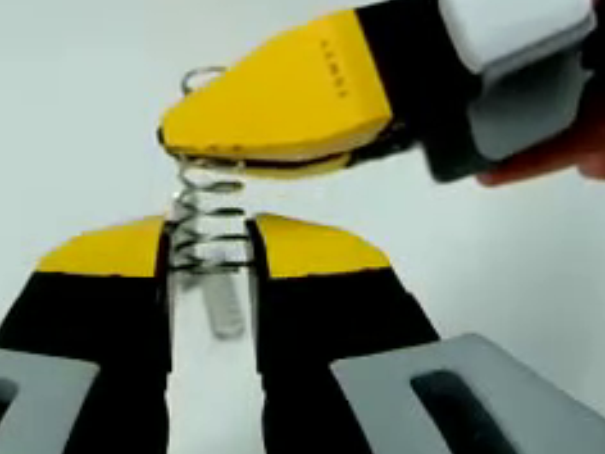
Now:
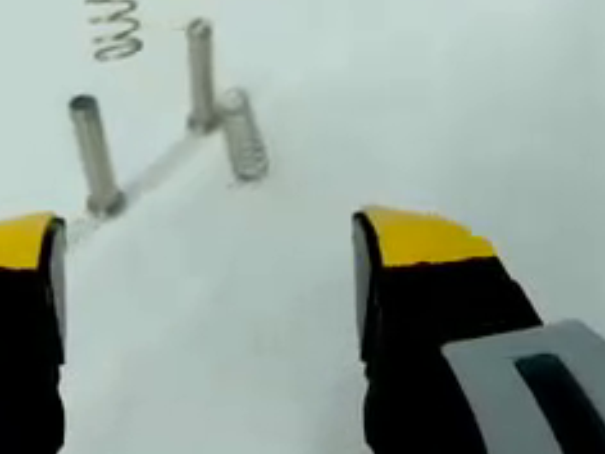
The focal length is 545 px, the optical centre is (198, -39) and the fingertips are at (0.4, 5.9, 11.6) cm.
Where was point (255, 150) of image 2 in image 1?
[233, 312]
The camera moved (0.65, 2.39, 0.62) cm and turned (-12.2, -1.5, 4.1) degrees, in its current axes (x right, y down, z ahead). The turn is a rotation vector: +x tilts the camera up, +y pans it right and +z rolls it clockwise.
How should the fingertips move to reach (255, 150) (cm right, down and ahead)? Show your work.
In image 1: (233, 312)
Lens distortion: too large to triangulate
Estimated depth ≈ 23.7 cm
Right of the camera ≈ 2.6 cm
Down from the camera ≈ 8.6 cm
From the fingertips = (right, down, depth) − fingertips = (2.6, 8.6, 23.7) − (0.4, 5.9, 11.6) = (2.2, 2.7, 12.1) cm
Between the fingers? no
